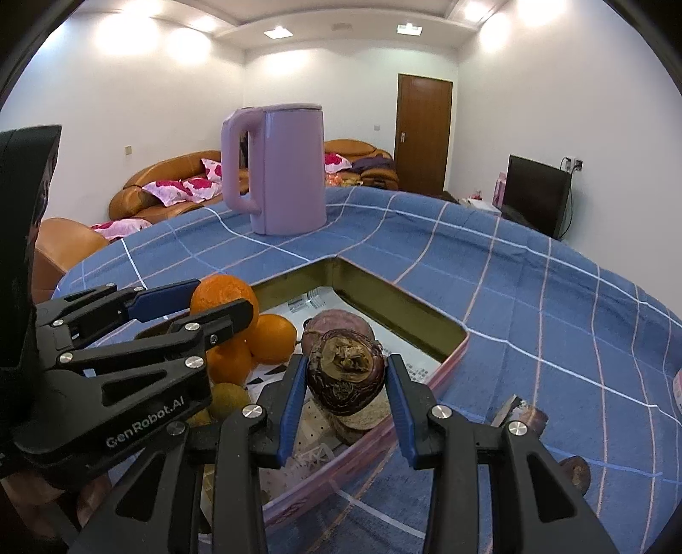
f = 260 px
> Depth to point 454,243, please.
Somewhere near 34.6 cm.
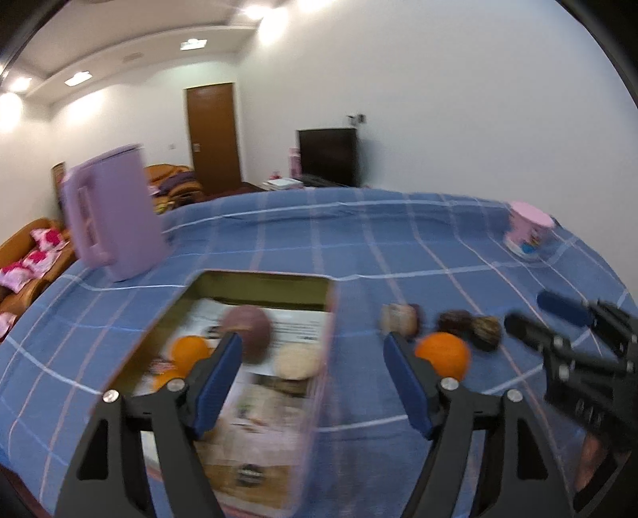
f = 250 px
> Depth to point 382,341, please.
Somewhere near 21.1 cm.
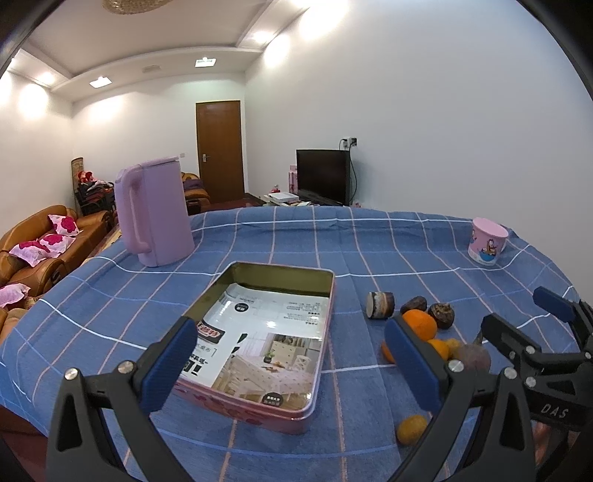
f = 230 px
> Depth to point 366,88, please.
Somewhere near 129.3 cm.
